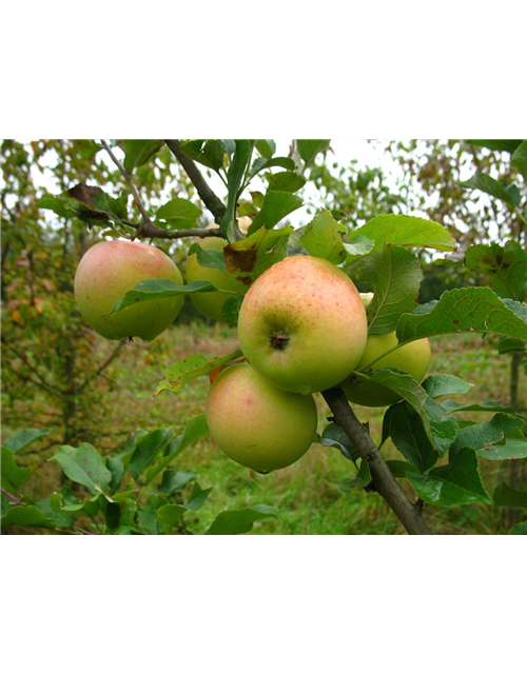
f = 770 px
In the actual world, the branch at (374, 462) is how far from the leaf at (160, 292)? Tell me briefly. Answer: The straight-line distance between the branch at (374, 462) and the leaf at (160, 292) is 15.7 centimeters.
In this image, is the apple at (303, 324) narrower than 20 centimeters? Reply YES or NO. Answer: YES
If I'm looking through this camera, how far away is the leaf at (160, 292)? Tell me briefly. Answer: The camera sees the leaf at (160, 292) at a depth of 45.4 centimeters.
Tell me how far into the scene the branch at (374, 462) sits, measured from the camera. Tell me briefly. Answer: The branch at (374, 462) appears at a camera distance of 42.9 centimeters.
